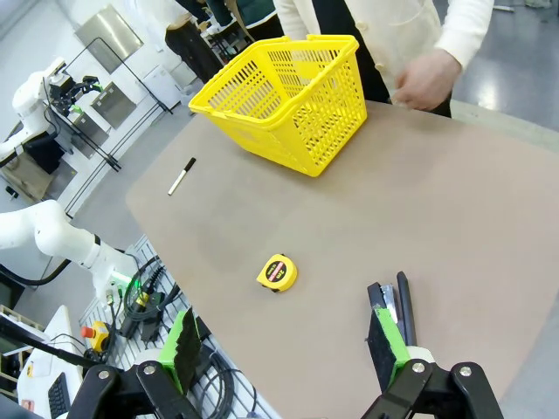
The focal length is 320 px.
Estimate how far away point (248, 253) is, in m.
0.608
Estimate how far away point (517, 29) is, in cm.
170.1
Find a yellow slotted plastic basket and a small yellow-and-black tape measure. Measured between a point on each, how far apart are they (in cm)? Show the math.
Yellow slotted plastic basket: at (332, 105), depth ~ 54.1 cm
Small yellow-and-black tape measure: at (277, 273), depth ~ 51.8 cm
Offset across the image ~ 31.0 cm
Depth offset = 54.1 - 51.8 = 2.3 cm
Total distance = sqrt(offset across the image**2 + depth offset**2) = sqrt(31.0**2 + 2.3**2) = 31.1 cm
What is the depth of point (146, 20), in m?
1.785
